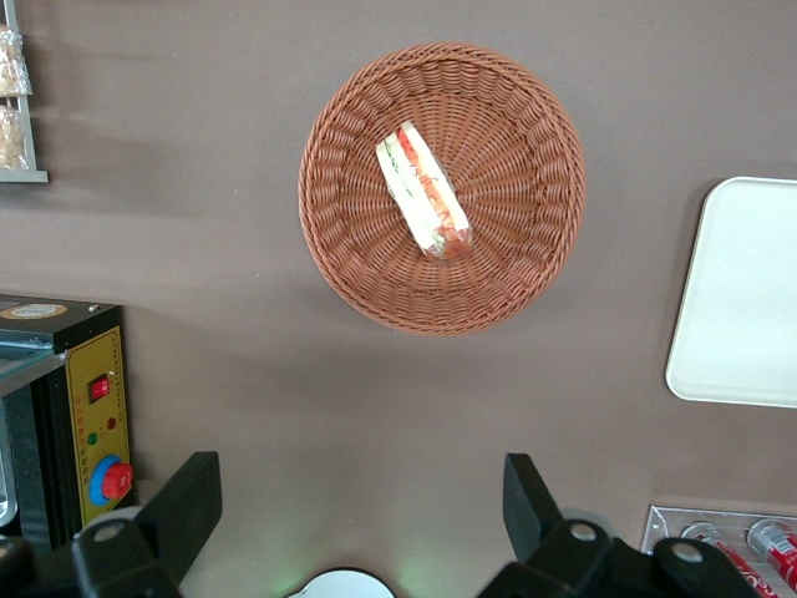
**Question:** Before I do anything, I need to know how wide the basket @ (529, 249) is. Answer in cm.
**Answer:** approximately 29.0cm

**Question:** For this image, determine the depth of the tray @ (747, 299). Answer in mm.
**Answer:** approximately 561mm

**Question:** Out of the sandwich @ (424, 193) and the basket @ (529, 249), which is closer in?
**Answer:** the sandwich

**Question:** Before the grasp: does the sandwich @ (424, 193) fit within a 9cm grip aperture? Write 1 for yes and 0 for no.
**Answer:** 1

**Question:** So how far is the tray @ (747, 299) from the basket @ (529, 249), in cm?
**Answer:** approximately 27.0cm

